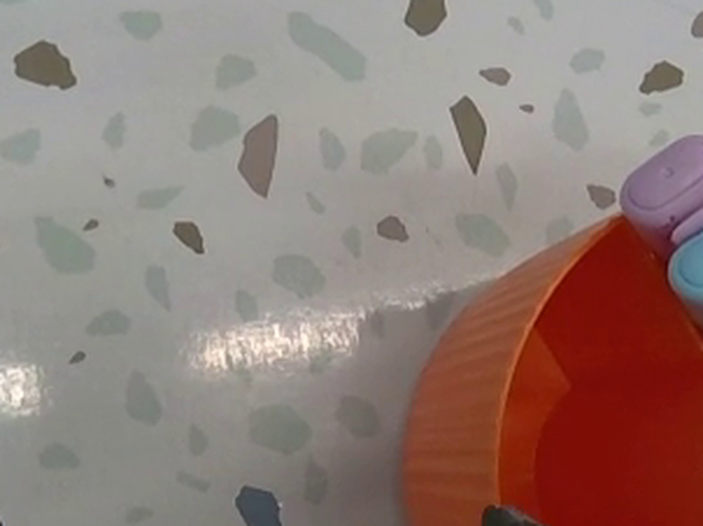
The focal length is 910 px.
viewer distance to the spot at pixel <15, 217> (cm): 28
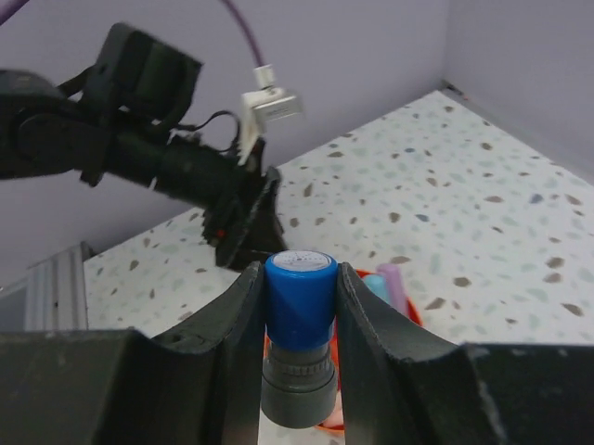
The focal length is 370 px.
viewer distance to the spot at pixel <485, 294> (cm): 43
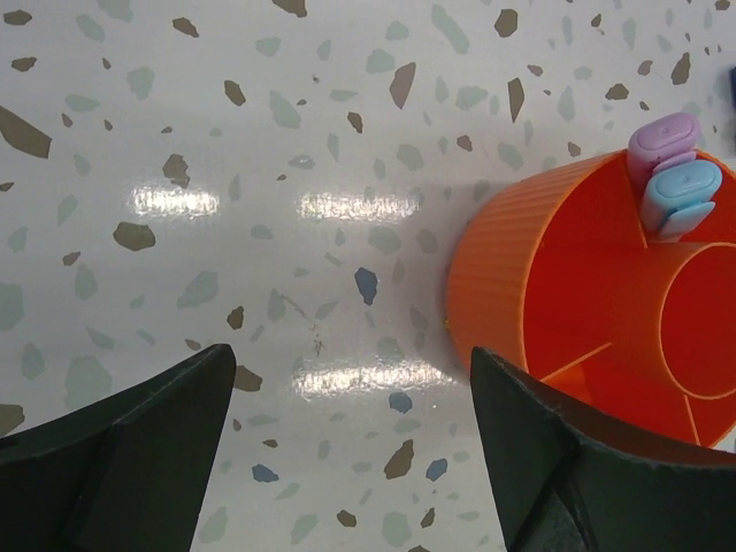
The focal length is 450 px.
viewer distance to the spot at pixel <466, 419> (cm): 28
